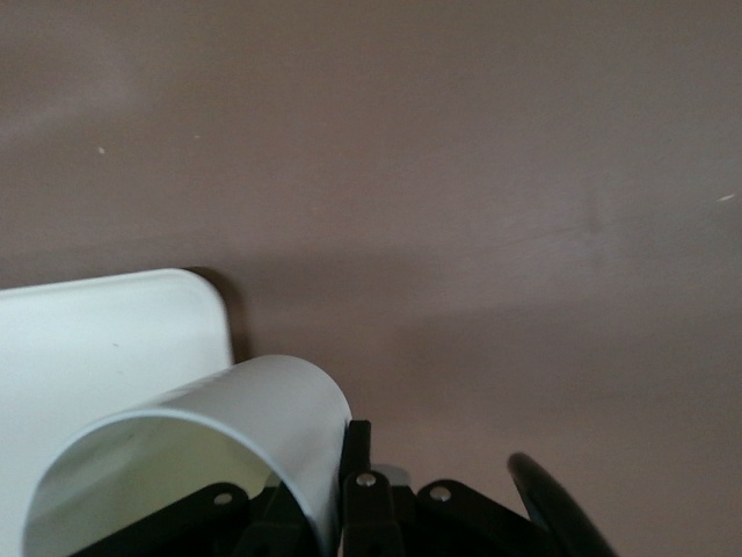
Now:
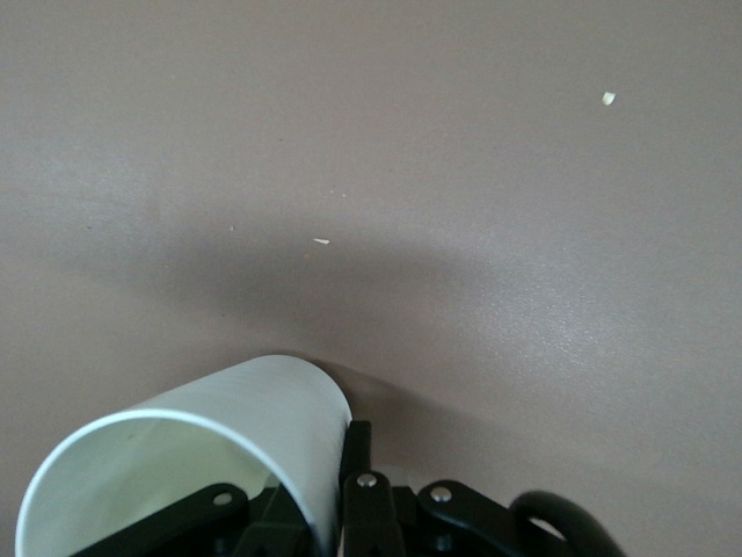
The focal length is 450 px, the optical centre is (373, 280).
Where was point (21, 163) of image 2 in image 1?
[483, 231]
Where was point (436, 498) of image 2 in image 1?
on the gripper
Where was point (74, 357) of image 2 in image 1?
[577, 345]
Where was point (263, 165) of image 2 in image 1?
[663, 166]
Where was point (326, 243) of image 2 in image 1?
[728, 200]
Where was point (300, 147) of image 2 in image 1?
[685, 145]
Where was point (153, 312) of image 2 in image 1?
[623, 293]
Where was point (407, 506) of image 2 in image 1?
on the gripper
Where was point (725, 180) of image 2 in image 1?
out of view
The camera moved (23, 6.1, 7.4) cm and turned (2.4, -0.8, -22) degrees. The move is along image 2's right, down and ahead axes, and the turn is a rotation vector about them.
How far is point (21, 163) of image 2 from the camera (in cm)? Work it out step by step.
Match in image 1: (483, 231)
Lens distortion: small
Corrected for the turn = (483, 231) rotated by (-2.4, 0.8, 22) degrees = (496, 295)
Disparity in x = 496 - 21 = 475 px
Pixels from centre = 496 - 373 = 123 px
Depth = (focal length * move right - pixels from centre * move ahead) / disparity = (450 * 23 - 123 * 7.4) / 475 = (10350 - 910.2) / 475 = 9439.8 / 475 = 19.9 cm
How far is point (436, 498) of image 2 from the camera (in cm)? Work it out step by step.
Match in image 1: it moves with the camera, so can't triangulate
Depth by eye ~ 10.7 cm
